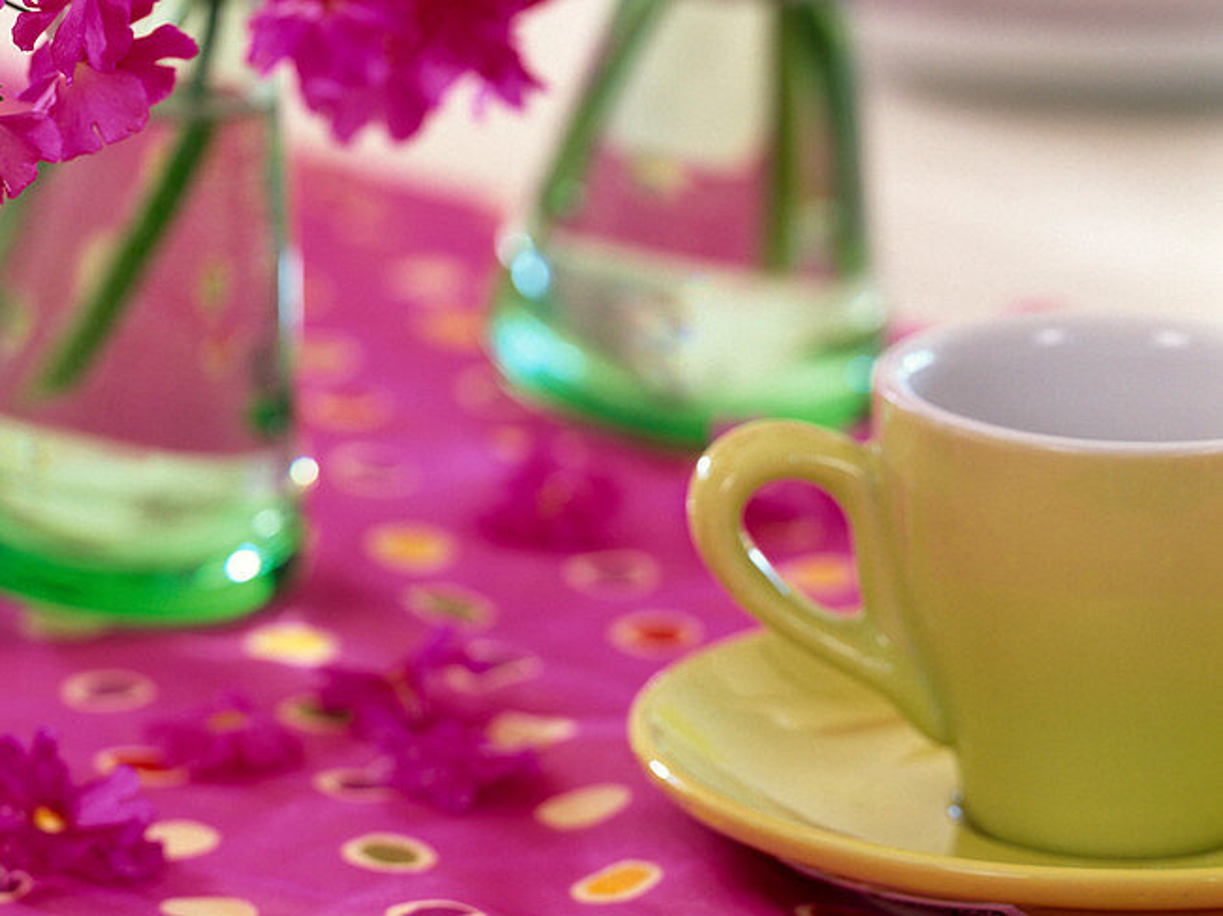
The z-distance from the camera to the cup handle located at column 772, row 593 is 48 cm.
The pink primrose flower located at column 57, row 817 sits 48 cm from the camera.
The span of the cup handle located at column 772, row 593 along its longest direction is 4 cm.
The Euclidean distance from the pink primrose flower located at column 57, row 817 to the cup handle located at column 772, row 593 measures 9 cm.
